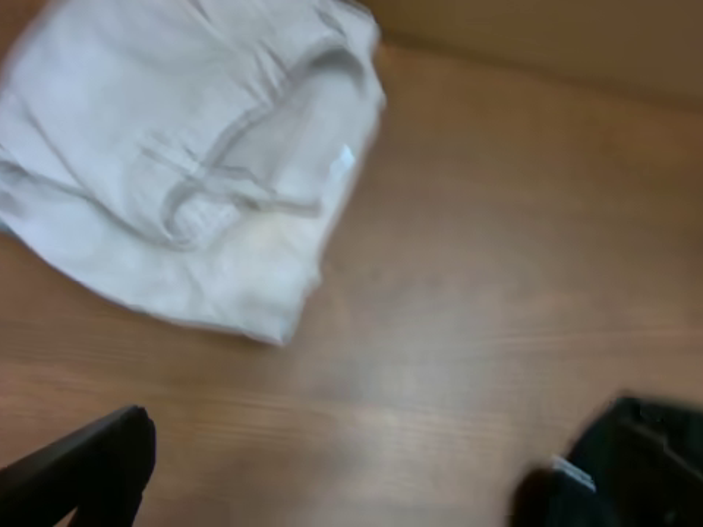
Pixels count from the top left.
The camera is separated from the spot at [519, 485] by 39.0 cm.
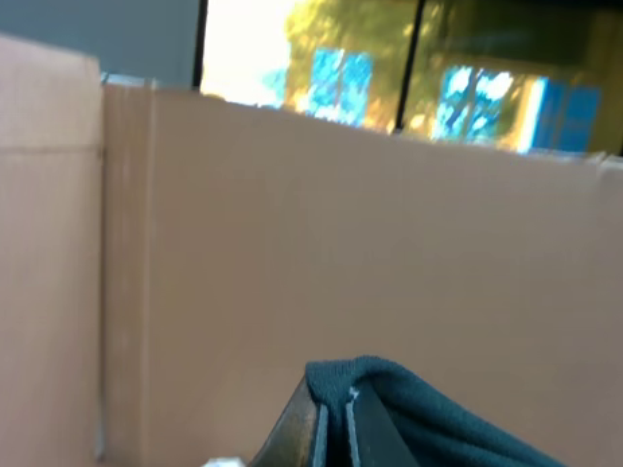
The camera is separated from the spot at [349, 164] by 65.2 cm.
